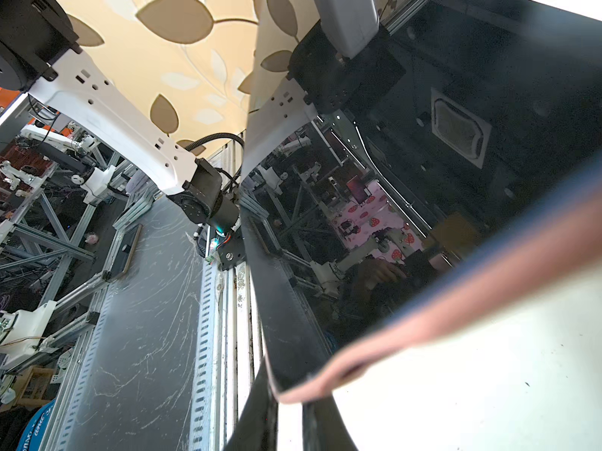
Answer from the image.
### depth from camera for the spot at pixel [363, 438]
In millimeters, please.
260mm

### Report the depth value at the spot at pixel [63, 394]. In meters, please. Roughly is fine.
0.56m

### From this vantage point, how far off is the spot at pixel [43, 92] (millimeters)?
257mm

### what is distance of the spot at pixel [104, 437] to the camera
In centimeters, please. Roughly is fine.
43cm

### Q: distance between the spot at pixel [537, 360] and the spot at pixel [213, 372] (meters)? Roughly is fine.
0.38m

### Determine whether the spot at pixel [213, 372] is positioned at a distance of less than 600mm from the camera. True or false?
True

